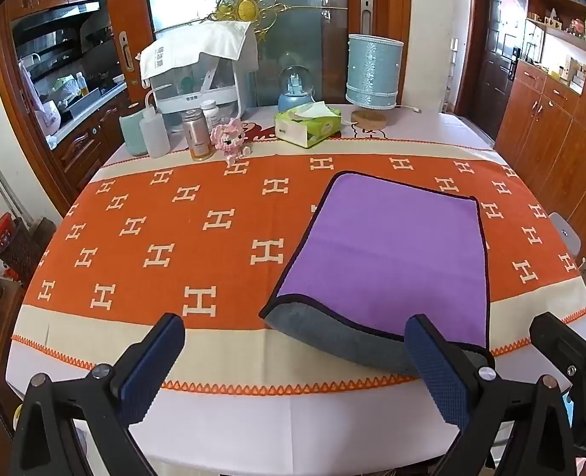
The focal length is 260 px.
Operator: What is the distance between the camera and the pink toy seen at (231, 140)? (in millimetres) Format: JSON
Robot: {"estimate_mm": 507}
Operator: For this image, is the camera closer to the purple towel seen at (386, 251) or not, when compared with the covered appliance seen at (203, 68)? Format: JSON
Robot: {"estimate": true}
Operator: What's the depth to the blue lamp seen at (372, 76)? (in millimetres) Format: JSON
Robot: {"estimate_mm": 517}
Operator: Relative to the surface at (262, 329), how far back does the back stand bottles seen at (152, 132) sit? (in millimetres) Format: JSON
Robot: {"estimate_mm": 241}
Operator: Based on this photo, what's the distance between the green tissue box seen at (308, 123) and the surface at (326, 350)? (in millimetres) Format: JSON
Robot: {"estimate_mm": 444}
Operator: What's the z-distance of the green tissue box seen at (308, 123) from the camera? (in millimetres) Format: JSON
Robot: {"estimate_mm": 519}
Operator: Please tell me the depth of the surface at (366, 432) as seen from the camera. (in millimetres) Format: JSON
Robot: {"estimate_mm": 211}
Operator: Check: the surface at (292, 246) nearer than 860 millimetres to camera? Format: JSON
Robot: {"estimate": true}
